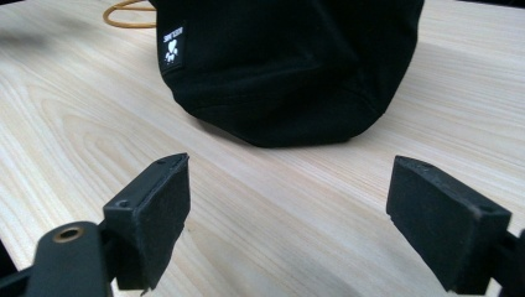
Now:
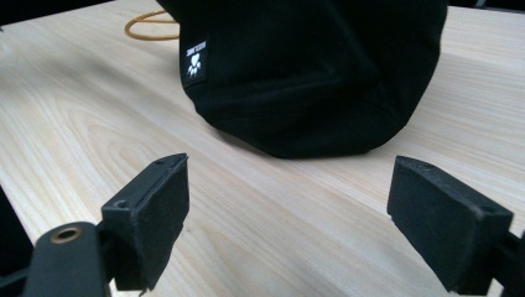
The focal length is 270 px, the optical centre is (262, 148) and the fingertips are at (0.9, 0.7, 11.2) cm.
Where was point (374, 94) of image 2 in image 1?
[353, 81]
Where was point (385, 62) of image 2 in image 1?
[363, 48]
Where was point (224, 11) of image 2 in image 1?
out of view
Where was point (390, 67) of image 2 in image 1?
[368, 54]
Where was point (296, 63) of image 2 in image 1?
[274, 49]
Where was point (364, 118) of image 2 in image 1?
[343, 105]
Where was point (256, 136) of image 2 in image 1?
[236, 125]
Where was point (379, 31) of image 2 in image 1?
[357, 17]
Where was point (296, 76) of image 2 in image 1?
[274, 62]
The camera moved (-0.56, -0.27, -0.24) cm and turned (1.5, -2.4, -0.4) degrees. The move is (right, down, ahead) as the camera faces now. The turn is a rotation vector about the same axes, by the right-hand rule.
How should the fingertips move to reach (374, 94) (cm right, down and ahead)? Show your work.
In image 1: (353, 81)
Lens distortion: small
With the camera's turn undone = (353, 81) rotated by (-1.5, 2.4, 0.4) degrees = (366, 88)
Parallax in x = 366 - 374 = -8 px, too small to triangulate
Depth ≈ 16.0 cm
Right of the camera = (x - centre x) × depth / focal length = (374 - 262) × 16.0 / 270 = 6.6 cm
Down from the camera = (y - centre y) × depth / focal length = (94 - 148) × 16.0 / 270 = -3.2 cm
From the fingertips = (right, down, depth) - fingertips = (6.6, -3.2, 16.0) - (0.9, 0.7, 11.2) = (5.7, -3.9, 4.8) cm
Is that point where the fingertips would close? no
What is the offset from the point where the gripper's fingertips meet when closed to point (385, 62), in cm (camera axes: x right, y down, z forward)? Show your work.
In image 1: (363, 48)
Lens distortion: small
With the camera's turn undone = (363, 48) rotated by (-1.5, 2.4, 0.4) degrees = (376, 55)
Parallax in x = 376 - 385 = -9 px, too small to triangulate
Depth ≈ 14.9 cm
Right of the camera = (x - centre x) × depth / focal length = (385 - 262) × 14.9 / 270 = 6.8 cm
Down from the camera = (y - centre y) × depth / focal length = (62 - 148) × 14.9 / 270 = -4.7 cm
From the fingertips = (right, down, depth) - fingertips = (6.8, -4.7, 14.9) - (0.9, 0.7, 11.2) = (5.9, -5.4, 3.7) cm
Is that point where the fingertips would close? no
